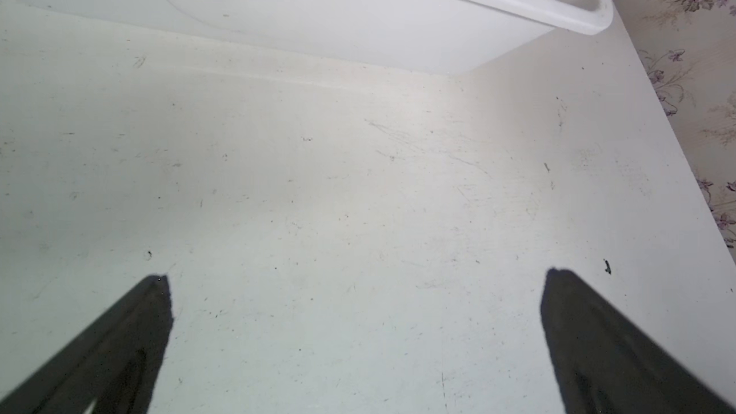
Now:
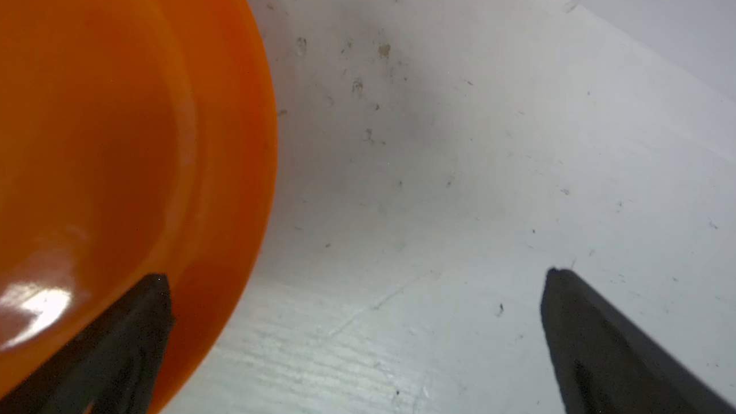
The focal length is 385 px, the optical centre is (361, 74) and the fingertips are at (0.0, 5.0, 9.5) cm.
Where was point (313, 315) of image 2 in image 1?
out of view
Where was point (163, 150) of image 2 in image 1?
out of view
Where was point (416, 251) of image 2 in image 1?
[59, 248]
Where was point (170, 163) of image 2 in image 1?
out of view
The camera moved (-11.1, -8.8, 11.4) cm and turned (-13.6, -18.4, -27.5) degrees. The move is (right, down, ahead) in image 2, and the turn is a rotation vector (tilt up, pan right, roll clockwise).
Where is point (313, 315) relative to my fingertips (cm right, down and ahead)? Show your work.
In image 1: out of view, so can't triangulate
Depth by eye ≈ 11.8 cm
Right of the camera ≈ -1.5 cm
Down from the camera ≈ 6.9 cm
From the fingertips = (right, down, depth) - fingertips = (-1.5, 6.9, 11.8) - (0.0, 5.0, 9.5) = (-1.5, 1.9, 2.3) cm
Would the fingertips close on that exact spot? no
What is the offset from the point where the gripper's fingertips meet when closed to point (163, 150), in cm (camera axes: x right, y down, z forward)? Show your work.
In image 1: out of view, so can't triangulate
Depth by eye ≈ 9.8 cm
Right of the camera = (x - centre x) × depth / focal length = (163 - 361) × 9.8 / 385 = -5.0 cm
Down from the camera = (y - centre y) × depth / focal length = (150 - 74) × 9.8 / 385 = 1.9 cm
From the fingertips = (right, down, depth) - fingertips = (-5.0, 1.9, 9.8) - (0.0, 5.0, 9.5) = (-5.0, -3.1, 0.3) cm
Would the fingertips close on that exact spot? no
